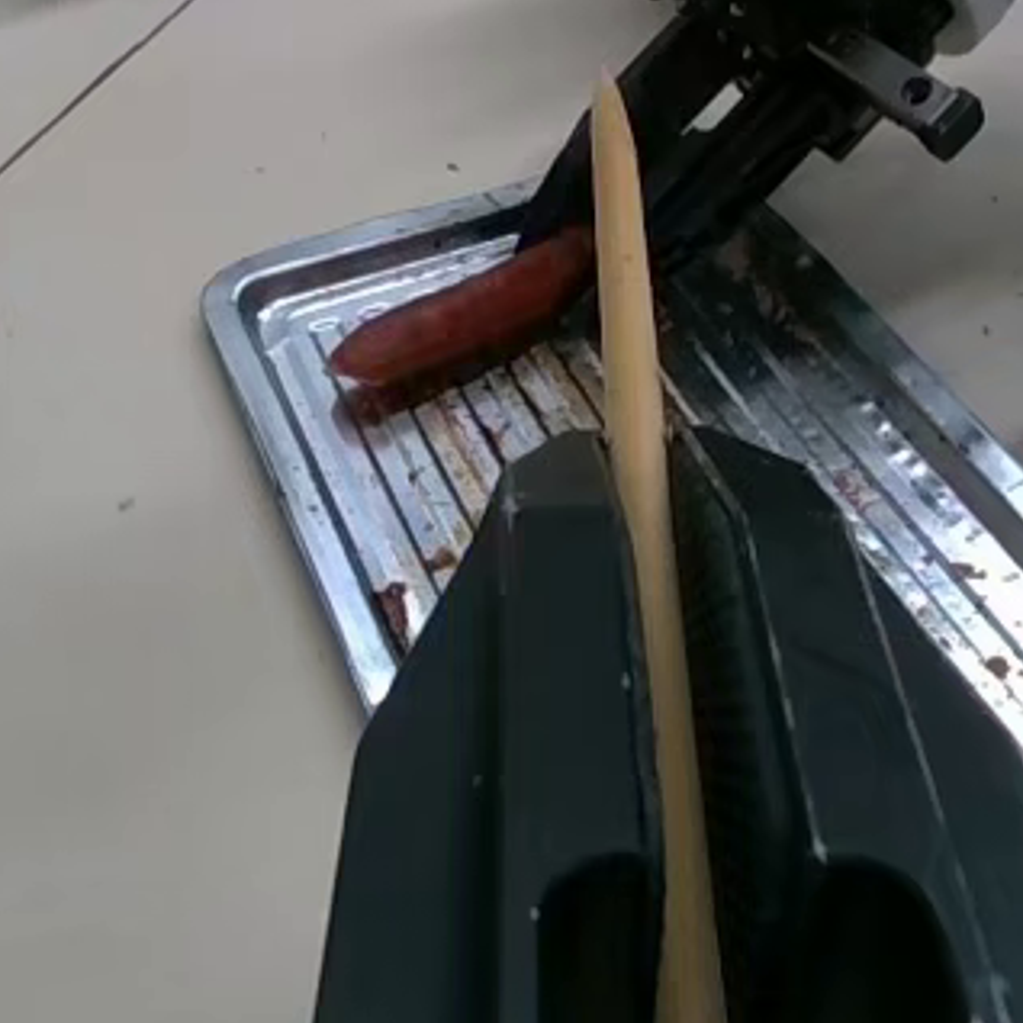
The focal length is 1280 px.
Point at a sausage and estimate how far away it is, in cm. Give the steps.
Location: (497, 310)
Edge pixels: (454, 284), (487, 357)
Apparent span = √((487 − 454)² + (357 − 284)²) = 80 px
True span ≈ 1.7 cm
Depth = focal length × true span ÷ apparent span = 1280 × 1.7 ÷ 80 = 27.2 cm
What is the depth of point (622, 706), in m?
0.066
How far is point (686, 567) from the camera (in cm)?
8.4
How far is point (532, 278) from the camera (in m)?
0.281
